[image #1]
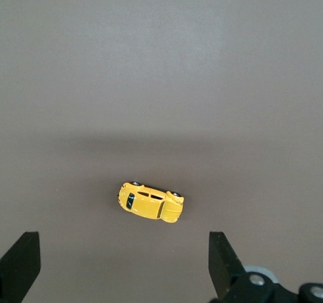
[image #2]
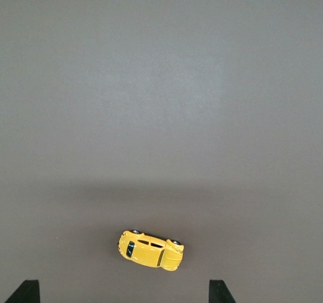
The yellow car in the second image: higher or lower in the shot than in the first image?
lower
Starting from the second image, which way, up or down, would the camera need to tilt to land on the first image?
down
